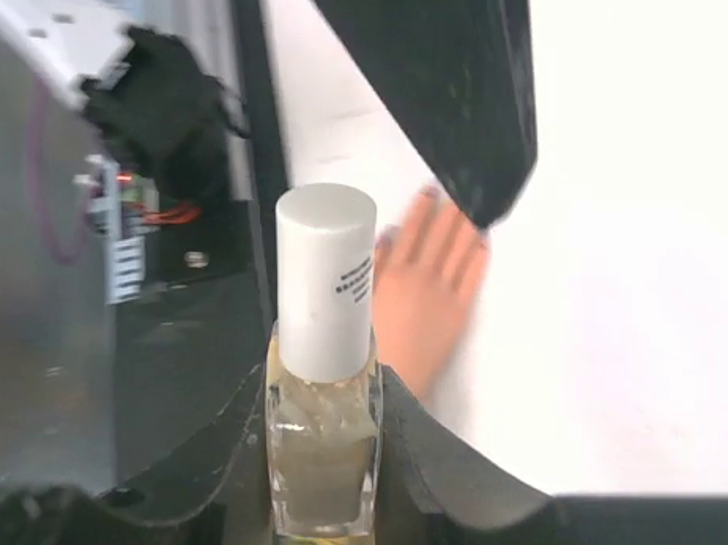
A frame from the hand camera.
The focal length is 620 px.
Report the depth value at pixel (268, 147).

In this image, the depth of pixel (268, 147) is roughly 54.3 centimeters.

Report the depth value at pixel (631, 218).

In this image, the depth of pixel (631, 218) is roughly 46.8 centimeters.

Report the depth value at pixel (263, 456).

In this image, the depth of pixel (263, 456) is roughly 10.4 centimeters.

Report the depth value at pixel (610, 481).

In this image, the depth of pixel (610, 481) is roughly 39.8 centimeters.

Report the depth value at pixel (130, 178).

In this image, the depth of pixel (130, 178) is roughly 54.7 centimeters.

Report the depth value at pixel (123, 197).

In this image, the depth of pixel (123, 197) is roughly 54.1 centimeters.

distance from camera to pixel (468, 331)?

Measured from the camera, pixel (468, 331) is 45.2 centimeters away.

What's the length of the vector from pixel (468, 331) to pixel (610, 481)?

From pixel (468, 331) to pixel (610, 481) it is 13.5 centimeters.

